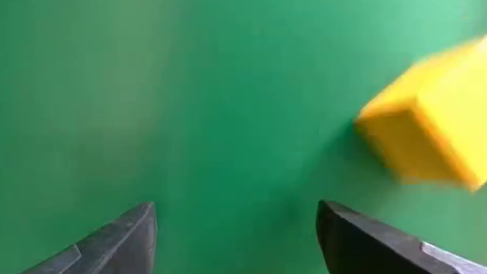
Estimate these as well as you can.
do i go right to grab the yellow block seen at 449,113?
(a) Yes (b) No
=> a
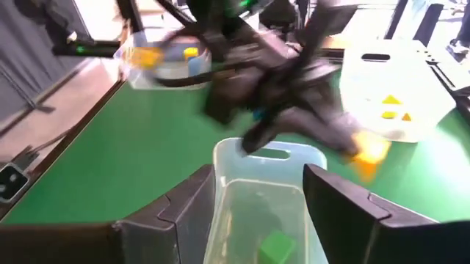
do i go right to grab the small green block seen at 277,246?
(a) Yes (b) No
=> a
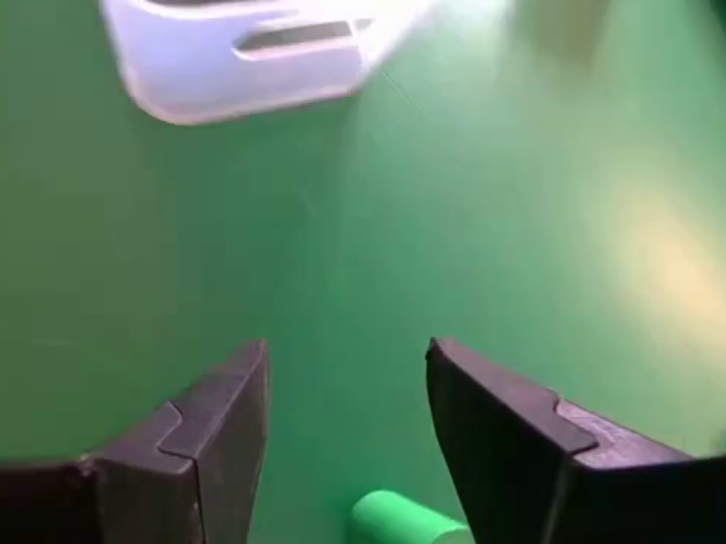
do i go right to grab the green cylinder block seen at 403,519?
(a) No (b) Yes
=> b
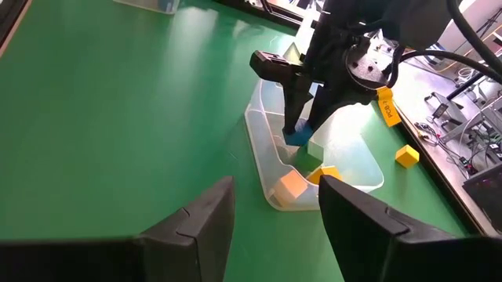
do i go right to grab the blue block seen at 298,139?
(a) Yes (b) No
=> a
